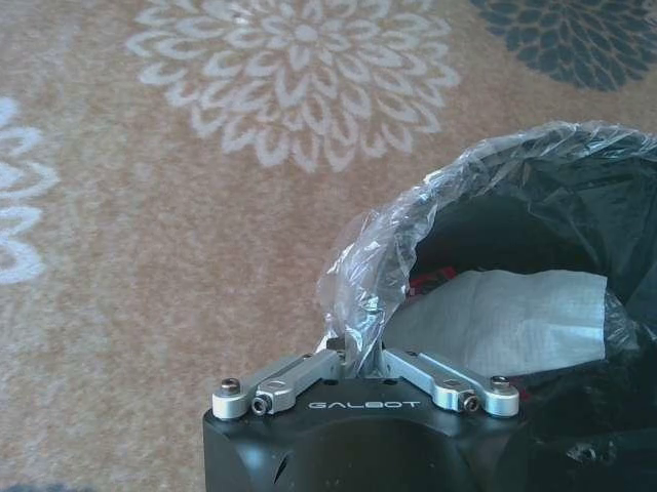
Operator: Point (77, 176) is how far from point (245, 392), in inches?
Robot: 15.9 in
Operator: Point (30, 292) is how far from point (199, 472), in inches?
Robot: 9.3 in
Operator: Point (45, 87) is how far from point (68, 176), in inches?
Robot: 4.7 in
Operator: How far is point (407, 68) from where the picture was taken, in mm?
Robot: 576 mm
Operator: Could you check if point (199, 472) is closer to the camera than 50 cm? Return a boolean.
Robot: True
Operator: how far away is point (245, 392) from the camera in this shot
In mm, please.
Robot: 135 mm
